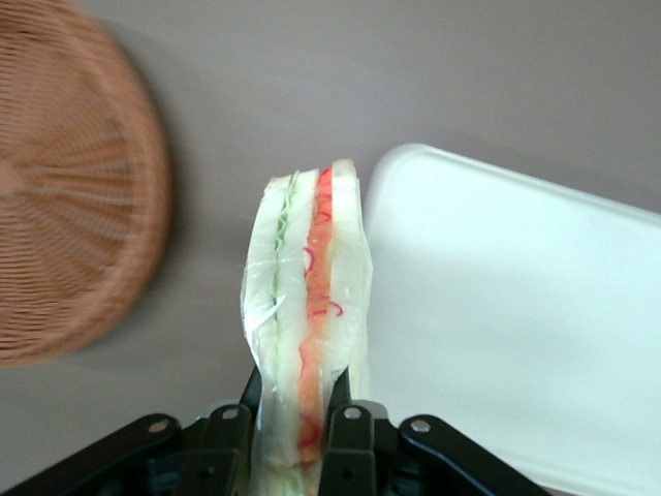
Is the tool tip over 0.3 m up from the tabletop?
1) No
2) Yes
1) No
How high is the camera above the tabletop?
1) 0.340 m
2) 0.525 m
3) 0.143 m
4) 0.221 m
1) 0.340 m
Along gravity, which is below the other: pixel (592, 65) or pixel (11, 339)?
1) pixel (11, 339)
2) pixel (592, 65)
2) pixel (592, 65)
